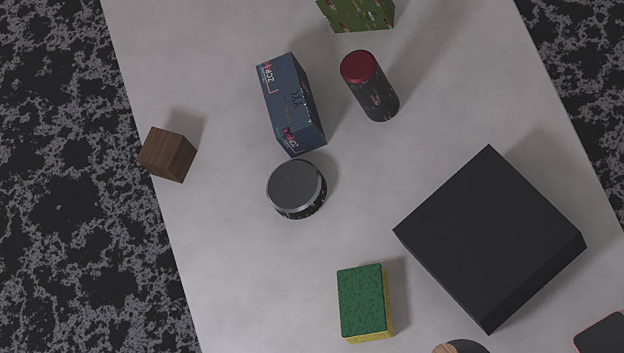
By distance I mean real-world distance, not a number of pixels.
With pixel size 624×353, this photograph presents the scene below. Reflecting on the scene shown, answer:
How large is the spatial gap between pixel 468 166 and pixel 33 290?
48.94 inches

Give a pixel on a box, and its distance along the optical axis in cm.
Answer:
(490, 239), 189.3 cm

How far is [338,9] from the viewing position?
2106 mm

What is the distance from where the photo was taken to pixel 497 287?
1.863m

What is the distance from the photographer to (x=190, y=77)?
2.228m

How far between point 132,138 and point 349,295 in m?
1.117

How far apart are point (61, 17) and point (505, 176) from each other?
1514mm

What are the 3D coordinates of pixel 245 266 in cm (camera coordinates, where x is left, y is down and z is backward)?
(9.7, 13.1, -206.3)

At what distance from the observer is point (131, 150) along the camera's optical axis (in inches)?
115.94

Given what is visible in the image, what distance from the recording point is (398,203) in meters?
2.025

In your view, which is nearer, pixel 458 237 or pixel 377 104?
pixel 458 237

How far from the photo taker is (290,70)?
6.850ft

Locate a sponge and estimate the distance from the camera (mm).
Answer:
[364, 304], 1939 mm

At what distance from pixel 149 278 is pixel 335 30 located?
850 millimetres

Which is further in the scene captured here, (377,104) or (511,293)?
(377,104)

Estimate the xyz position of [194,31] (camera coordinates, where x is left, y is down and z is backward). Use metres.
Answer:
(0.187, -0.230, -2.261)

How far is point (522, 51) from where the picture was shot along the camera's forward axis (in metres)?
2.060

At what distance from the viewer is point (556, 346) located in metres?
1.868

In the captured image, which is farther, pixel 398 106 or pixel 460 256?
pixel 398 106
